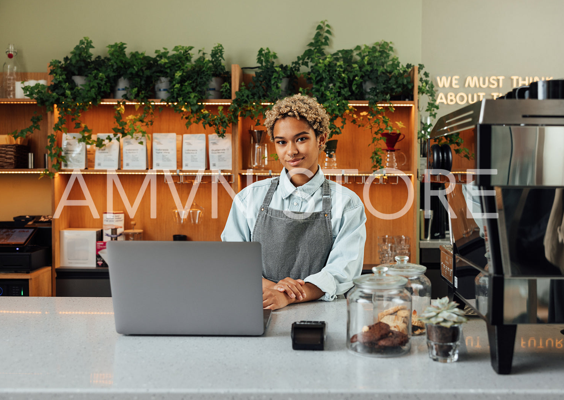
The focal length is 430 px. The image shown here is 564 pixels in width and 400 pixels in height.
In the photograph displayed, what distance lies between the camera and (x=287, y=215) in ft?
5.93

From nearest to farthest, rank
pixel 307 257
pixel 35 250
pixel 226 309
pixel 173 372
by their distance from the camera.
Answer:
pixel 173 372 < pixel 226 309 < pixel 307 257 < pixel 35 250

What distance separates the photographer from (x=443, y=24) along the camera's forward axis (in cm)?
346

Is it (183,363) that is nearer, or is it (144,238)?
(183,363)

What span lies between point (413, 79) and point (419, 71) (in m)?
0.13

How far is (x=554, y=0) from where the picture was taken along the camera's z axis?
350 centimetres

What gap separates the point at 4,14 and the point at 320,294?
3.41 m

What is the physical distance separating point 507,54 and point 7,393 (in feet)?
12.6

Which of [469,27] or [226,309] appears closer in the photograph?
[226,309]

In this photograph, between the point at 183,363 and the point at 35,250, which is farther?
the point at 35,250

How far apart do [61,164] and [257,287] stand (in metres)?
2.64

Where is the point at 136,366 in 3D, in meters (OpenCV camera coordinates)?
(-0.31, 0.36, 0.93)

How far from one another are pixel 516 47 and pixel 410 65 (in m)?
1.11

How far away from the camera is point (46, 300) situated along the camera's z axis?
1.50m

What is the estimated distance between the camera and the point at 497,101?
0.91 meters

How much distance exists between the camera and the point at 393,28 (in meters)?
3.30

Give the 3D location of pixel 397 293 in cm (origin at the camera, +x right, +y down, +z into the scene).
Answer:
(27, 22, 102)

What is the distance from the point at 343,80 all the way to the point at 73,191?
7.18 feet

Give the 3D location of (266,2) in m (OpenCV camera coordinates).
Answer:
(-0.12, -1.52, 3.33)

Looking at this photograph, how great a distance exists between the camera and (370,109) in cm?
314

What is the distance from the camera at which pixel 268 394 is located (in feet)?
2.69

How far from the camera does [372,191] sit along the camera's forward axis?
10.9ft

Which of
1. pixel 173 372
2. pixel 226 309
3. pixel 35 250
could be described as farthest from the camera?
pixel 35 250
